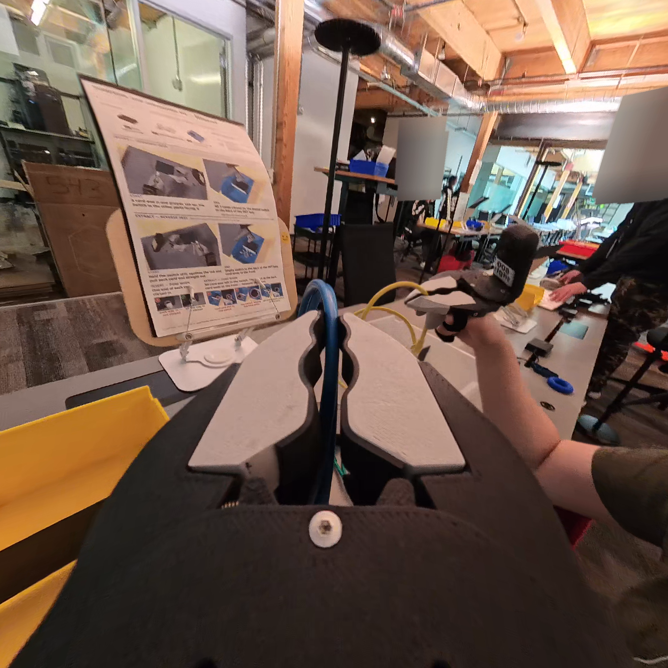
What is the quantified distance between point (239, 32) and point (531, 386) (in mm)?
4668

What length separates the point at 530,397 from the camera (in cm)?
46.0

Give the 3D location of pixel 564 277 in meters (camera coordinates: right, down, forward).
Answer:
(1.530, -0.375, 1.860)

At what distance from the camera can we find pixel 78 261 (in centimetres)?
220.2

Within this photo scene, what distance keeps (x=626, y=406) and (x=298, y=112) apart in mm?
5745

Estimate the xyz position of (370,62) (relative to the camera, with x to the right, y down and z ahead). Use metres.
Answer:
(0.632, -4.675, 4.825)

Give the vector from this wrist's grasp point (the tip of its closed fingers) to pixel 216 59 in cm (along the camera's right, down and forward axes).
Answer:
(-142.9, -332.5, 325.8)

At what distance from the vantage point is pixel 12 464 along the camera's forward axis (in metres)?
0.349

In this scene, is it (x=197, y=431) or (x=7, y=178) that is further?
(x=7, y=178)

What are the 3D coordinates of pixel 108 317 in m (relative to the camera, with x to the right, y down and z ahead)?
(-1.701, -0.127, 2.116)

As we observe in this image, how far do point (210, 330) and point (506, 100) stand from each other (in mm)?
6802

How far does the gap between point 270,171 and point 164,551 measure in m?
3.405

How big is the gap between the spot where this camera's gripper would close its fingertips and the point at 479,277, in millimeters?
358

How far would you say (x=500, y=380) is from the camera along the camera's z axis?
0.452 meters

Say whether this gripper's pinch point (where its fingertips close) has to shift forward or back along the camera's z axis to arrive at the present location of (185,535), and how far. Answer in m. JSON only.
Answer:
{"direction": "back", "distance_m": 0.095}

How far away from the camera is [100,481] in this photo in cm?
39.9

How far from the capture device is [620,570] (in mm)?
1085

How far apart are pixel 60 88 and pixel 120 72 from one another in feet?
8.404

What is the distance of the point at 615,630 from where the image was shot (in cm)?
31.5

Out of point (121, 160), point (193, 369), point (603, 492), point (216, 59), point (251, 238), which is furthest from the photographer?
point (216, 59)

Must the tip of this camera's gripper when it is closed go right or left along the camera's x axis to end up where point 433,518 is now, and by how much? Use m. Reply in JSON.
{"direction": "right", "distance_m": 0.019}

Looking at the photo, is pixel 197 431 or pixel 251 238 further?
pixel 251 238

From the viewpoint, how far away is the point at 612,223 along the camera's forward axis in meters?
4.887

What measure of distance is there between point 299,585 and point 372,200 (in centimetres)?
371.1

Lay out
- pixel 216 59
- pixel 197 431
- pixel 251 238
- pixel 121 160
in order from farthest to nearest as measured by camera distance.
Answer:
1. pixel 216 59
2. pixel 251 238
3. pixel 121 160
4. pixel 197 431

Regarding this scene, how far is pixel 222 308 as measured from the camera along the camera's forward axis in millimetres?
555

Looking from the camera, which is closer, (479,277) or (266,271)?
(479,277)
